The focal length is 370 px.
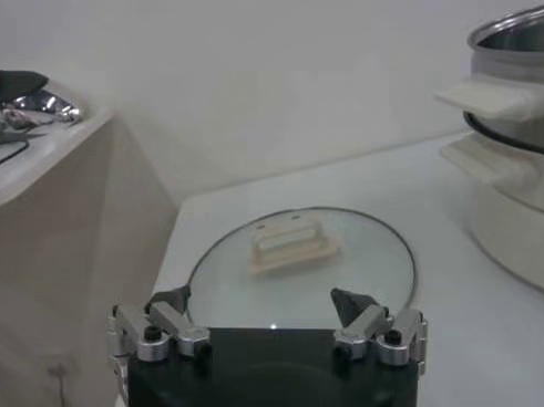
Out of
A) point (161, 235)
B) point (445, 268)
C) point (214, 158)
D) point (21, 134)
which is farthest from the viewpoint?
point (161, 235)

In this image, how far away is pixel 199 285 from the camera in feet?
1.56

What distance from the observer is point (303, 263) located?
47.1 centimetres

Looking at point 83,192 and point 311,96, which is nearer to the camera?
point 311,96

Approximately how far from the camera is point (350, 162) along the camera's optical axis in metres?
0.69

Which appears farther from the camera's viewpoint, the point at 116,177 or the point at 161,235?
the point at 161,235

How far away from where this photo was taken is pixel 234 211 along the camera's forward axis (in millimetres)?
627

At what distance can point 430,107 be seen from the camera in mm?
673

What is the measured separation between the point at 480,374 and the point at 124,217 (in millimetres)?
664

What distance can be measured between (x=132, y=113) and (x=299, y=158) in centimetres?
32.3

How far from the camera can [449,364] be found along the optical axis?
1.050ft

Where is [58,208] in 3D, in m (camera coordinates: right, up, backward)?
(-0.449, -0.011, -0.734)

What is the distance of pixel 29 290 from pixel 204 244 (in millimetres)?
568

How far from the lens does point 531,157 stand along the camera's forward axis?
30.4cm

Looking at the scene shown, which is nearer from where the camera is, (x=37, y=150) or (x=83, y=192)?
(x=37, y=150)

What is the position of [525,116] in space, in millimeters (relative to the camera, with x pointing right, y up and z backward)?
(187, 64, -279)

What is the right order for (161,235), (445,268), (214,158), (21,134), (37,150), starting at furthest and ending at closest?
(161,235)
(214,158)
(21,134)
(37,150)
(445,268)

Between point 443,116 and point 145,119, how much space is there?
545mm

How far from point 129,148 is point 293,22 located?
1.221 ft

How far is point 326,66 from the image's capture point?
2.073 ft

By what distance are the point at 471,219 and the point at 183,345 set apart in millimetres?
412

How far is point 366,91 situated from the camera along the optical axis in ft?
2.15

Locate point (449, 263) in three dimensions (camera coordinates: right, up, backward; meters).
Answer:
(0.197, -0.068, -0.419)
